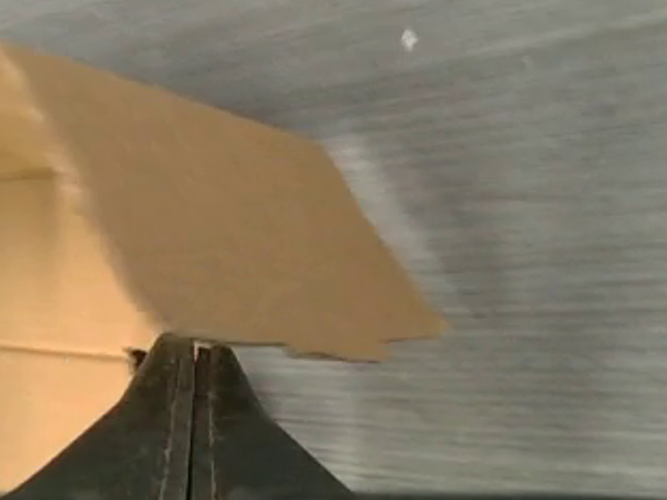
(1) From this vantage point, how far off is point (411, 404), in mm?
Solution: 187 millimetres
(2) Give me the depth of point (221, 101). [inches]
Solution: 8.3 inches
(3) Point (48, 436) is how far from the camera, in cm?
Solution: 21.3 centimetres
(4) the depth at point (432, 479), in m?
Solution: 0.185 metres
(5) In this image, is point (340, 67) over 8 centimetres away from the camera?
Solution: yes
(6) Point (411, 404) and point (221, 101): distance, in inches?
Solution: 3.4 inches
